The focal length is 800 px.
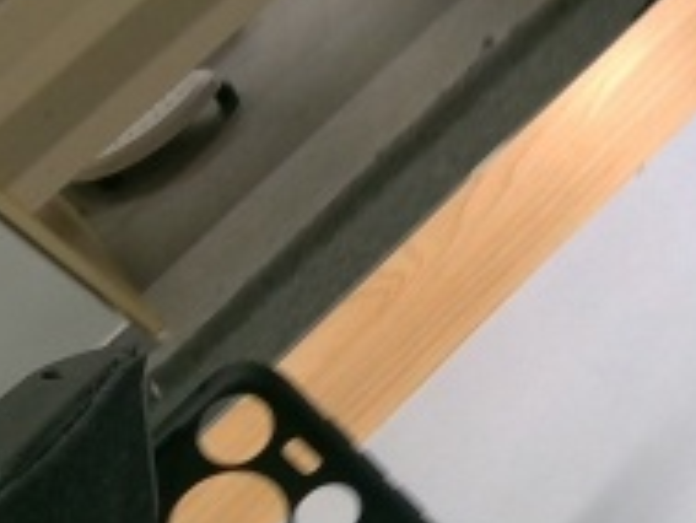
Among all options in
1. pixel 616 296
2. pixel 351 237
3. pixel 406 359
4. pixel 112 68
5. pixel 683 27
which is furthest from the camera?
pixel 351 237

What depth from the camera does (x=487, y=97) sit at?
1486 mm

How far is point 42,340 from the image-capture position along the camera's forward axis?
1.38 meters

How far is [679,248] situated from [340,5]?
5.655ft

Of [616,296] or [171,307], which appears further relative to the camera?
[171,307]

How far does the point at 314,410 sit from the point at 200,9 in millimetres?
1226

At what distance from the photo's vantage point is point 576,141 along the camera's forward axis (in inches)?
16.78

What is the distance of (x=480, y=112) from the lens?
1470 millimetres

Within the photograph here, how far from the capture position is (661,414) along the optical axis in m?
0.29

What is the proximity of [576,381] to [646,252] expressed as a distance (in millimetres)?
67

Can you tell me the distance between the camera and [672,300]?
318 mm

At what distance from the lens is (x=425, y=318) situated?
0.40 meters

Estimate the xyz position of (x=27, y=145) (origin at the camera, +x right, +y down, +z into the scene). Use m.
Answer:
(-0.483, -0.173, 1.274)

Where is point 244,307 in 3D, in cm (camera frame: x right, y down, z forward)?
(-18.3, 8.6, 146.6)

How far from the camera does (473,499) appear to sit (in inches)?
12.11

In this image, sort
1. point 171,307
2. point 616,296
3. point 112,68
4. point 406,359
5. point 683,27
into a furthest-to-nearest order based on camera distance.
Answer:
point 171,307
point 112,68
point 683,27
point 406,359
point 616,296

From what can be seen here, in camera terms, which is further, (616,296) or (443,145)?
(443,145)

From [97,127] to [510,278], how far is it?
1.06 meters

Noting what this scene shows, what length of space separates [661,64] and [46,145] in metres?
1.06

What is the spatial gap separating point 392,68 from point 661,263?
55.48 inches

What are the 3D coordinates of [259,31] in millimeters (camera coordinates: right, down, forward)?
(-213, -566, 2061)

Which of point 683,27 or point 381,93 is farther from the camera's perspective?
point 381,93

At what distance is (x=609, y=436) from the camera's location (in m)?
0.29
